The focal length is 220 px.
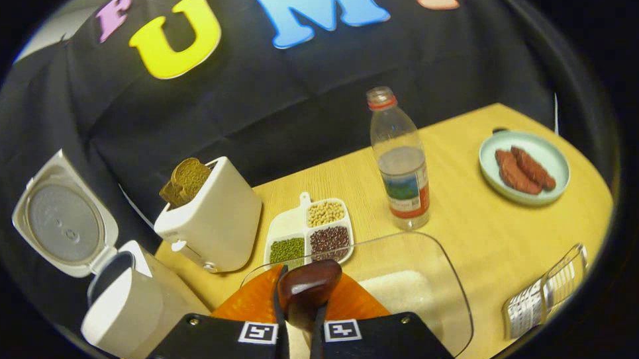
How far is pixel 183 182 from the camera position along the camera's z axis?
1.022 ft

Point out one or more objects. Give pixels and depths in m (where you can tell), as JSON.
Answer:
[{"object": "cooker", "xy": [129, 310]}, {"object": "white toaster", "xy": [214, 224], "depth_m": 0.307}, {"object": "wooden table", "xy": [469, 217], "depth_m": 0.267}, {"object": "dark wooden spoon", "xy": [311, 280], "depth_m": 0.090}, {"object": "clear cylinder", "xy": [545, 293]}, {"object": "plastic bottle", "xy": [400, 161], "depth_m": 0.227}]

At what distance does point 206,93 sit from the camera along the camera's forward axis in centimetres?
49.4

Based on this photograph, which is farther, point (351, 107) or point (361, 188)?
point (351, 107)

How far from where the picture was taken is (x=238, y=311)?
0.078m

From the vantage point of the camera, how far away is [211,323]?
0.060 meters

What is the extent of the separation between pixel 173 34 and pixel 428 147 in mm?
798

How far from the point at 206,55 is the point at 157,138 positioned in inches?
13.74

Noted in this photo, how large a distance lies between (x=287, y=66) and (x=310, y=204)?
0.399m

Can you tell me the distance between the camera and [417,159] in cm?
22.8

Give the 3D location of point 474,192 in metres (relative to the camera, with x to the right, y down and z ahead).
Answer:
(0.269, 0.027, 0.296)

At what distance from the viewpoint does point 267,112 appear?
0.542 metres

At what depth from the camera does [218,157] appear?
603mm

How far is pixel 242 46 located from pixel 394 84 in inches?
17.03

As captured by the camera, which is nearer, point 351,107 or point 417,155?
point 417,155

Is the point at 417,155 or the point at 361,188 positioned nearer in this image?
the point at 417,155

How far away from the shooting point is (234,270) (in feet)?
1.140

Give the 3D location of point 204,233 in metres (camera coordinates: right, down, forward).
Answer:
(-0.177, 0.098, 0.289)
